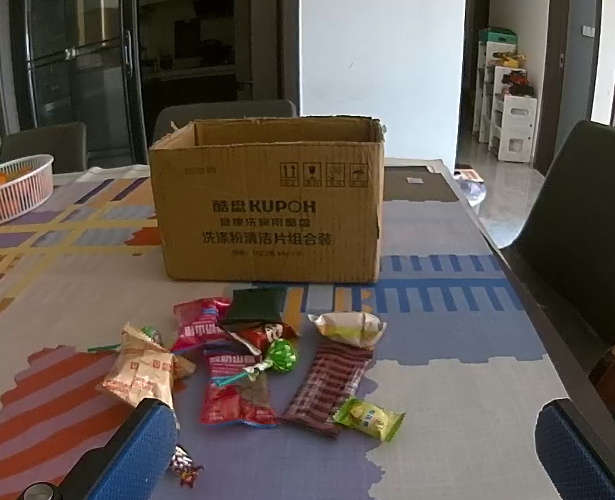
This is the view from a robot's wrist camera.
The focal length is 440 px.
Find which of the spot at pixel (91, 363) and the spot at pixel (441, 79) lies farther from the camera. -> The spot at pixel (441, 79) is deeper.
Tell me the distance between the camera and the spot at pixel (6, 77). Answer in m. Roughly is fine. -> The depth is 1.7 m.
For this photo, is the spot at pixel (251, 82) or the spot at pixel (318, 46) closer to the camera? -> Should be the spot at pixel (318, 46).
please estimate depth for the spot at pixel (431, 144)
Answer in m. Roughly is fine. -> It's roughly 1.6 m from the lens.
